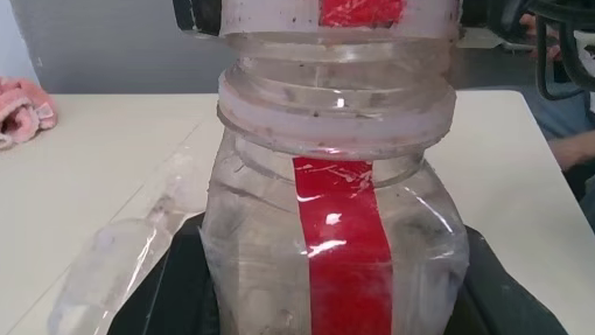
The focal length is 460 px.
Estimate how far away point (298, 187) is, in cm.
6.3
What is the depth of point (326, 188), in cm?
6.2
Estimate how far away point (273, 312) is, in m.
0.06
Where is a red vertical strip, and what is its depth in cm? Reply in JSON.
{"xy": [340, 216], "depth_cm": 6.1}
